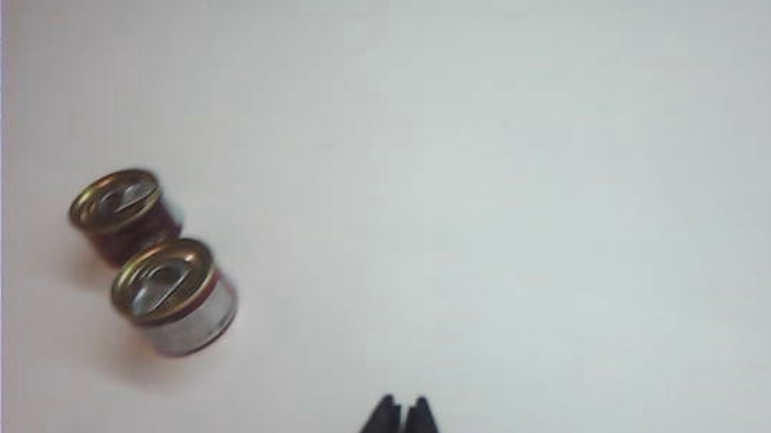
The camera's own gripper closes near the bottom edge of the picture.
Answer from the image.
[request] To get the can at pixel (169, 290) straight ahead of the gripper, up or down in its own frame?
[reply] down
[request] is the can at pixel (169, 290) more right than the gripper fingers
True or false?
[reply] False
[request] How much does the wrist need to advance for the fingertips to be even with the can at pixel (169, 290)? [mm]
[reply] 193
